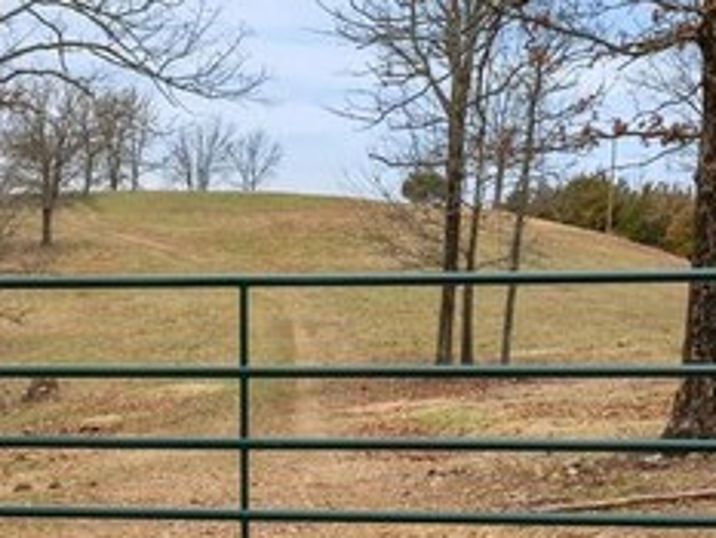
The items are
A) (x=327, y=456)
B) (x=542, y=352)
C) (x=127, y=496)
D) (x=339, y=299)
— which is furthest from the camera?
(x=339, y=299)

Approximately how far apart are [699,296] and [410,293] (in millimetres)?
28675

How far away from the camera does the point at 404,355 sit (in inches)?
1152

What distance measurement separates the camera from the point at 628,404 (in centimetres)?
1766

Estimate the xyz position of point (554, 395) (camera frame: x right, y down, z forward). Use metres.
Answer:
(2.83, 1.83, 20.59)

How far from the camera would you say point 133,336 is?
3187 cm

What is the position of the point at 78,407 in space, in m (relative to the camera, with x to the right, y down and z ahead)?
(-4.61, 2.28, 22.54)

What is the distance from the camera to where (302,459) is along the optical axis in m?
13.8

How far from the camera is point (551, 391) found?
2184cm

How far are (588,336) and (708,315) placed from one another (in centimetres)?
2229

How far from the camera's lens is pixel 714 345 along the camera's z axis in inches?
358

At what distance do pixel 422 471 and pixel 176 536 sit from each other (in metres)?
2.95

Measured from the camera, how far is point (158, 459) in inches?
592

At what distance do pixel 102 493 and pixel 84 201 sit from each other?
32.9 m

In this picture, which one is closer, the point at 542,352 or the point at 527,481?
the point at 527,481

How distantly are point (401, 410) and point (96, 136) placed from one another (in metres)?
5.58

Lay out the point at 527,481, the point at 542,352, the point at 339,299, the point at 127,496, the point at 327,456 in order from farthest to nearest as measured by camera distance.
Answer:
the point at 339,299 → the point at 542,352 → the point at 327,456 → the point at 127,496 → the point at 527,481

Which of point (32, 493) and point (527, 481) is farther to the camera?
point (32, 493)

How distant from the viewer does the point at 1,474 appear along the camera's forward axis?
14.1 meters

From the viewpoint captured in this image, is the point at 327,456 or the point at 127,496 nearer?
the point at 127,496

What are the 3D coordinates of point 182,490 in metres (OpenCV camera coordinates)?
(-1.44, 1.81, 11.29)

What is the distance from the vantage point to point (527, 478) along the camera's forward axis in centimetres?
971

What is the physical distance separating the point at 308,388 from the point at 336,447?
2037 centimetres
